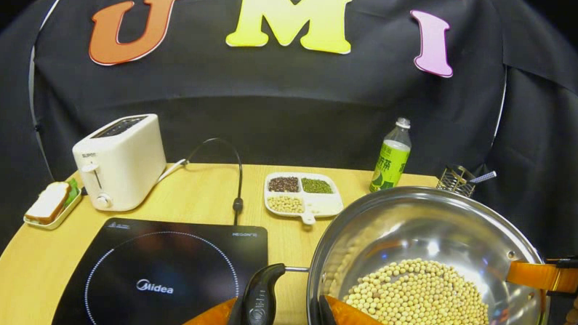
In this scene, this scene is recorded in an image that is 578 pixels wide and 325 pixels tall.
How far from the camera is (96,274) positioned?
178mm

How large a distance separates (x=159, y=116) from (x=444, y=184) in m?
0.77

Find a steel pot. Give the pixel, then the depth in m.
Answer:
[443,226], 0.210 m

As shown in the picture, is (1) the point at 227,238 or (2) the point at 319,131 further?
(2) the point at 319,131

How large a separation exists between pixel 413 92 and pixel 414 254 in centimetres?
57.8

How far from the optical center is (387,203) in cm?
20.7

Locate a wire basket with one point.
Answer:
(461, 179)

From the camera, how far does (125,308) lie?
0.492 ft

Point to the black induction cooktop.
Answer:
(166, 277)

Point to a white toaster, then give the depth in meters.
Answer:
(119, 161), 0.322 meters

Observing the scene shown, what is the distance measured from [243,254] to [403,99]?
0.64m

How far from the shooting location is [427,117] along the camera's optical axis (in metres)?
0.63

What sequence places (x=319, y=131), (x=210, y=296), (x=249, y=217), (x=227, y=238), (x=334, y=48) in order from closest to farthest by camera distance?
(x=210, y=296) < (x=227, y=238) < (x=249, y=217) < (x=334, y=48) < (x=319, y=131)

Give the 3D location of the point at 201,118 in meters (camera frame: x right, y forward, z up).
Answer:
(-0.237, 0.603, 0.144)

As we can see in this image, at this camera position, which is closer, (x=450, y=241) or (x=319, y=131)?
(x=450, y=241)

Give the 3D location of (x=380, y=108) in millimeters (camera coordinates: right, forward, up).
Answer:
(265, 634, 188)

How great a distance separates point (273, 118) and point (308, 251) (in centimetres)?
43.6

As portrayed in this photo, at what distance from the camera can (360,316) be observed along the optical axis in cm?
9.4

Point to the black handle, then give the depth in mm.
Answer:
(262,310), 108 mm

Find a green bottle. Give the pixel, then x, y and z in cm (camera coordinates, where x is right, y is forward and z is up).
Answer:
(392, 157), at (19.7, 41.5, 1.7)

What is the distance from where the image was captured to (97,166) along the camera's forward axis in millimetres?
300

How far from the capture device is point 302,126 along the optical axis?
658 mm

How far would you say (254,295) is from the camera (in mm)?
118
